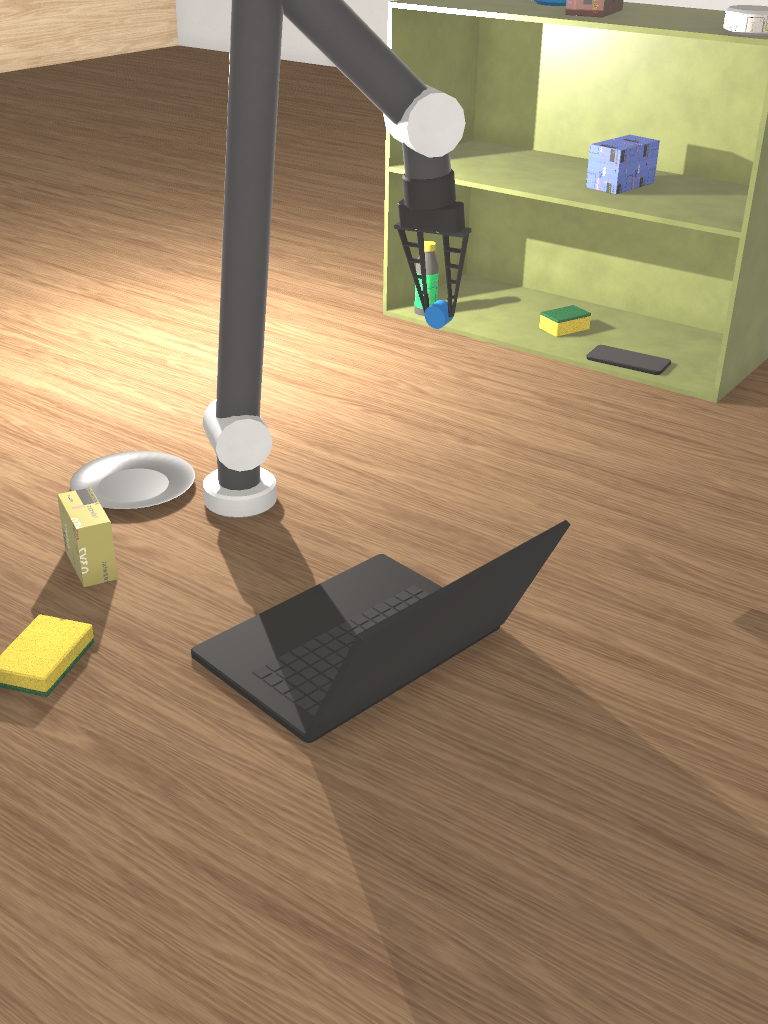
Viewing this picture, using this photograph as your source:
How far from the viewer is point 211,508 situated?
1647 millimetres

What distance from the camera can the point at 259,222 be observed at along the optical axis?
1.463m

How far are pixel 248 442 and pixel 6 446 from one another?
1.546 feet

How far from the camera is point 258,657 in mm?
1340

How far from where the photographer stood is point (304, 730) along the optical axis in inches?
48.43

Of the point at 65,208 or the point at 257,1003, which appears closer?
the point at 257,1003

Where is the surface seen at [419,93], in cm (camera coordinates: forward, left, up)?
(145.5, -4.5, 52.9)

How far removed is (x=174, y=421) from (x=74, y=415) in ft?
0.561

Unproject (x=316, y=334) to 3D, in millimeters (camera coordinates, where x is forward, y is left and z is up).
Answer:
(2266, 133, 350)

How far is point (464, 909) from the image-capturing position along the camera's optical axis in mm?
1041

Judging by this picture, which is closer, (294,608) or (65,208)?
(294,608)

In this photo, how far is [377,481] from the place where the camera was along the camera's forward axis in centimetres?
174.3

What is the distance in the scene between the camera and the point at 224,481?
5.378 feet

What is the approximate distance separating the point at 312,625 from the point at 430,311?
1.679 feet

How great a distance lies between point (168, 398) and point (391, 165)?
65.3 cm

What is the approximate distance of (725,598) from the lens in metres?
1.484

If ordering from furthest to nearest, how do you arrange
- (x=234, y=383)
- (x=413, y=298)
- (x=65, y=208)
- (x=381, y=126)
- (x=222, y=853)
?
(x=381, y=126) → (x=65, y=208) → (x=413, y=298) → (x=234, y=383) → (x=222, y=853)
